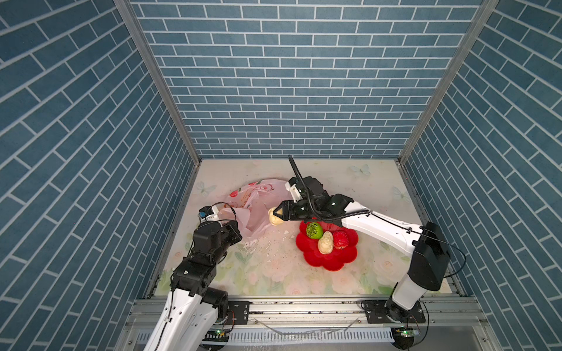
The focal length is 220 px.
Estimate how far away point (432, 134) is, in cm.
101.5
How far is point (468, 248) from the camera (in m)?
0.817
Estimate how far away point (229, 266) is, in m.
0.859
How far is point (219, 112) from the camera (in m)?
1.037
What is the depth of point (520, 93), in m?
0.623
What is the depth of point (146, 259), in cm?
83.4
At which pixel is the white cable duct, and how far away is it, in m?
(370, 333), 0.718 m
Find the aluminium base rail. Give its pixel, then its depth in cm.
(468, 325), 75.1 cm
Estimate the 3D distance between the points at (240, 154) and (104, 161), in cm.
66.2
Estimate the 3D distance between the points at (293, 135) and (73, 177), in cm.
85.2
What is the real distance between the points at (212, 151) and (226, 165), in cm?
11.6
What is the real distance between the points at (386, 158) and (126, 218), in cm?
126.9
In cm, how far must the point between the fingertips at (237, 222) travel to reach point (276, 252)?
23.6
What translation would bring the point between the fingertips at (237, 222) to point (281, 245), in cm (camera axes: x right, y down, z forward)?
15.1, 13.1, 14.9
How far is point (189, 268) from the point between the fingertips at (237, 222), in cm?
26.0
